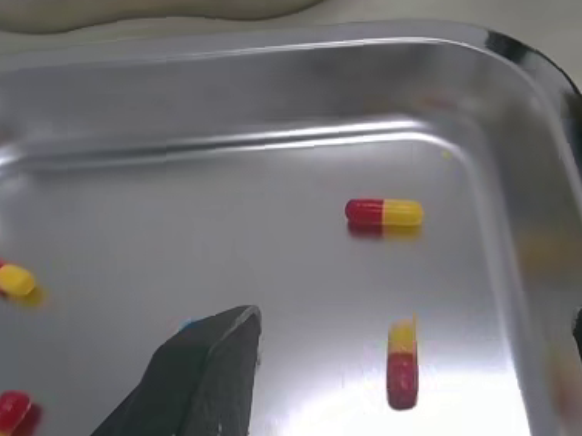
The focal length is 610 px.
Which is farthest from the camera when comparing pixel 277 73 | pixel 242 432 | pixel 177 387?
pixel 277 73

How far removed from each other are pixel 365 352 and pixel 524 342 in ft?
0.130

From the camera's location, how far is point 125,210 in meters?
0.192

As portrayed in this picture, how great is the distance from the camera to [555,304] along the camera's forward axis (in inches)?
5.40

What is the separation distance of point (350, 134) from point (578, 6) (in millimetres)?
110

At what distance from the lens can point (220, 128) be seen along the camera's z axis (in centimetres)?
20.2

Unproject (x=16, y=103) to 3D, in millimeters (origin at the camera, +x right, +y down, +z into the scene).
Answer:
(-84, -35, 202)

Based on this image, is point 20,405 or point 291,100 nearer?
point 20,405

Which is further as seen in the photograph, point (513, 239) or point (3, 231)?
point (3, 231)

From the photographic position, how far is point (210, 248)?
17.9 cm

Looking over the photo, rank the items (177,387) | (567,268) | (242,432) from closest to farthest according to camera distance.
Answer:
1. (177,387)
2. (242,432)
3. (567,268)

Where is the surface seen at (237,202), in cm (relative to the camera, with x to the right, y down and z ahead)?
(-1.6, -0.4, 18.8)

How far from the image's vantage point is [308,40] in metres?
0.185

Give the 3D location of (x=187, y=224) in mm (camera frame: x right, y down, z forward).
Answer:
(-30, 2, 185)

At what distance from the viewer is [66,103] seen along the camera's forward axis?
202mm

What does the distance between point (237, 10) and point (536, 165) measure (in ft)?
0.402

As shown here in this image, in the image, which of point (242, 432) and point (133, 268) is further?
point (133, 268)

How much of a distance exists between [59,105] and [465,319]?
14.1cm

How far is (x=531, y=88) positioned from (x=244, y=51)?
85mm

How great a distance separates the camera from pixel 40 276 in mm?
182

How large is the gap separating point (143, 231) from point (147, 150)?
0.106ft

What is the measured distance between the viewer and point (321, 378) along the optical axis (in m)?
0.148

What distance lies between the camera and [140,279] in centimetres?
17.6
